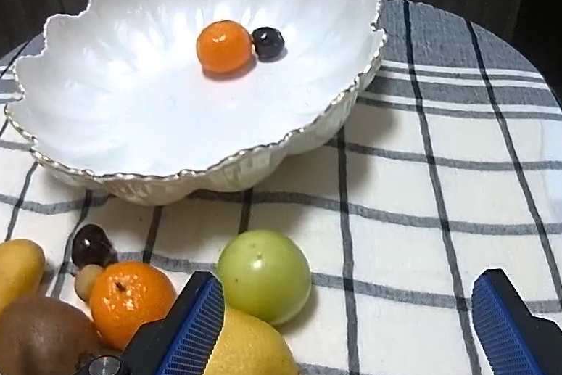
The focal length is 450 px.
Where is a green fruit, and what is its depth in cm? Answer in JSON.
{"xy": [265, 276], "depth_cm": 19.7}
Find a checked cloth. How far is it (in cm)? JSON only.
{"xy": [413, 204], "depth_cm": 27.7}
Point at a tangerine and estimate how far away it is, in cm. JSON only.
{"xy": [225, 48], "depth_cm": 33.0}
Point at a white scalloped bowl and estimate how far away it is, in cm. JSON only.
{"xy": [65, 30], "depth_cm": 32.0}
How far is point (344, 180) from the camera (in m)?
0.29
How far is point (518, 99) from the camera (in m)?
0.35
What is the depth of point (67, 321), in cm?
16.7
